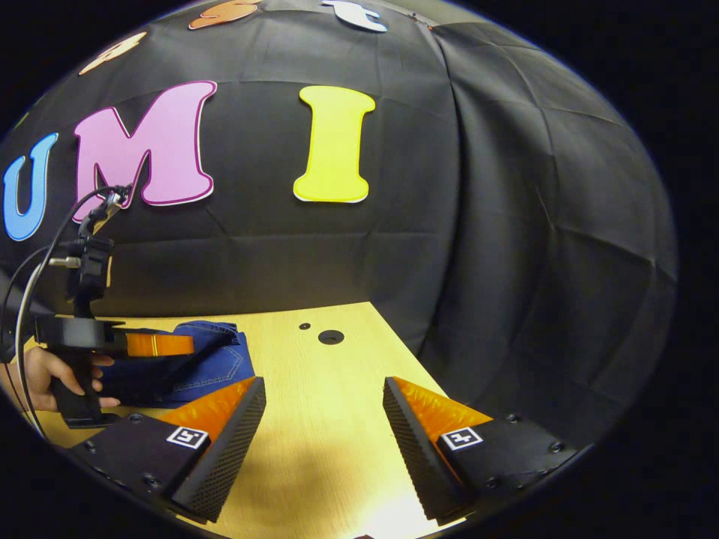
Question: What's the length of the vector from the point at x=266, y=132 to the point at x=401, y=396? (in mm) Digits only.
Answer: 504

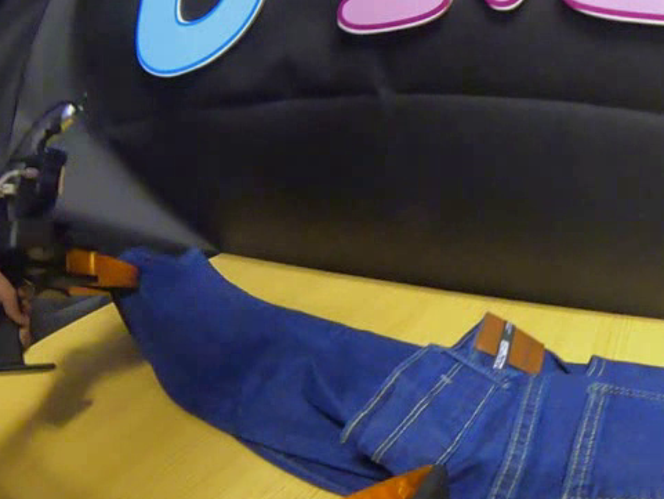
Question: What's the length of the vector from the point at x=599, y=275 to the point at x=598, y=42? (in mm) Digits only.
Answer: 270

